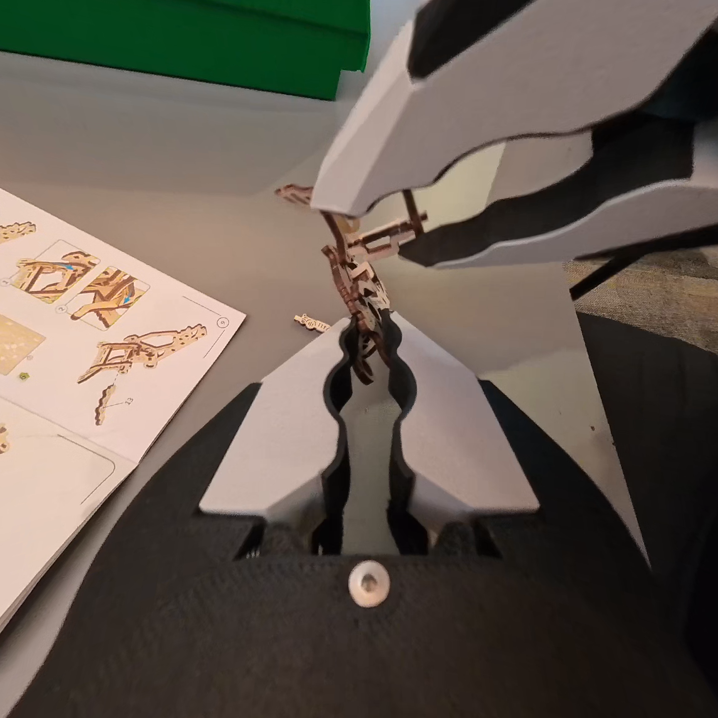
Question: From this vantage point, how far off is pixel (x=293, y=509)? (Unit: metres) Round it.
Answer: 0.07

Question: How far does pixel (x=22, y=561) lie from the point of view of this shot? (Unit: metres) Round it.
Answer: 0.13

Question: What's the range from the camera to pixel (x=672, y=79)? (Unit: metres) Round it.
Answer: 0.07

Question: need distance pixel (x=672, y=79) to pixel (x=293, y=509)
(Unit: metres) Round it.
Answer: 0.12

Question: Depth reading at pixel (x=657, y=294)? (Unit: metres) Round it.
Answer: 1.28

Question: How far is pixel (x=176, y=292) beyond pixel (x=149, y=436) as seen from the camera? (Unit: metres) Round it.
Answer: 0.03

